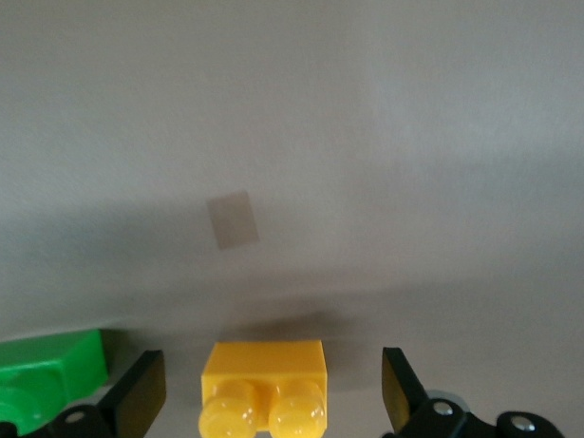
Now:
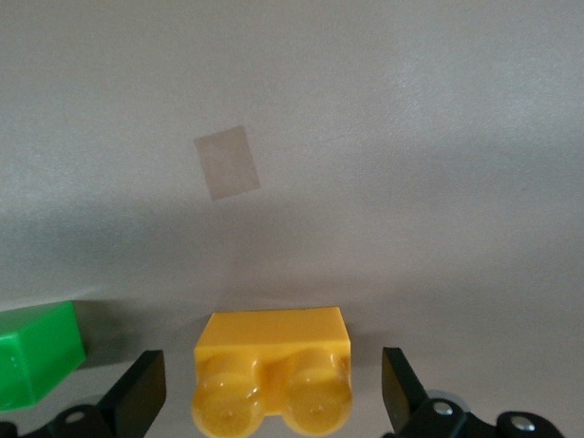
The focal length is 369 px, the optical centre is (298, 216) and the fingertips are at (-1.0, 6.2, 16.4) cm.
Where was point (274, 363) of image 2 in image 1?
[265, 388]
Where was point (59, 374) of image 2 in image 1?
[88, 392]
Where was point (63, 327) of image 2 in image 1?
[92, 353]
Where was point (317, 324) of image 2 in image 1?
[301, 357]
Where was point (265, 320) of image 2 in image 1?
[259, 351]
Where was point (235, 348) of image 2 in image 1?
[234, 376]
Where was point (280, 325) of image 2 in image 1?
[271, 356]
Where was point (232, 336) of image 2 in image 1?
[231, 365]
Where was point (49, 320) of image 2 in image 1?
[81, 347]
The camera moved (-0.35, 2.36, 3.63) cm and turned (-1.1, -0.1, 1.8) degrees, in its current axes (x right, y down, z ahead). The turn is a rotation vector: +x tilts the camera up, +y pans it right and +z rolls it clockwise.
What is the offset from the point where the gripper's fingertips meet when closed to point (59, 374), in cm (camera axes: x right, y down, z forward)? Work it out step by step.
Same point in image 1: (88, 392)
Lens distortion: small
Without the rotation = (88, 392) rotated by (1.1, 0.1, -1.8) degrees = (96, 390)
Parallax in x = 96 − 59 = 37 px
Pixels from centre = 96 − 298 = -202 px
Depth = (focal length × move right − pixels from centre × move ahead) / parallax = (369 × (-0.35) − (-202) × 3.63) / 37 = (-129.15 − (-733.26)) / 37 = 604.11 / 37 = 16.3 cm
Right of the camera ≈ -10.7 cm
Down from the camera ≈ 7.1 cm
From the fingertips = (right, down, depth) − fingertips = (-10.7, 7.1, 16.3) − (-1.0, 6.2, 16.4) = (-9.7, 0.9, -0.1) cm
Would closing now pinch that exact spot? no
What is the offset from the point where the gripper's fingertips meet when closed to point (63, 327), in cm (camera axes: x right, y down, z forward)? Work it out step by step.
Same point in image 1: (92, 353)
Lens distortion: small
Without the rotation = (92, 353) rotated by (1.1, 0.1, -1.8) degrees = (99, 351)
Parallax in x = 99 − 63 = 36 px
Pixels from centre = 99 − 298 = -199 px
Depth = (focal length × move right − pixels from centre × move ahead) / parallax = (369 × (-0.35) − (-199) × 3.63) / 36 = (-129.15 − (-722.37)) / 36 = 593.22 / 36 = 16.5 cm
Right of the camera = (x − centre x) × depth / focal length = (63 − 298) × 16.5 / 369 = -10.5 cm
Down from the camera = (y − centre y) × depth / focal length = (327 − 216) × 16.5 / 369 = 5.0 cm
From the fingertips = (right, down, depth) − fingertips = (-10.5, 5.0, 16.5) − (-1.0, 6.2, 16.4) = (-9.5, -1.2, 0.1) cm
Would closing now pinch that exact spot? no
